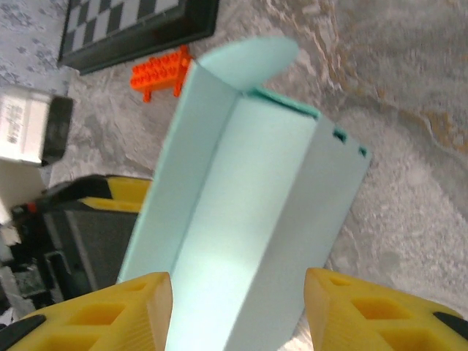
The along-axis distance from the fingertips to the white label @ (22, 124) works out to 80 millimetres.
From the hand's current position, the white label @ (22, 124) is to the left.
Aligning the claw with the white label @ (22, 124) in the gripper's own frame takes 115 millimetres left and 32 millimetres up.
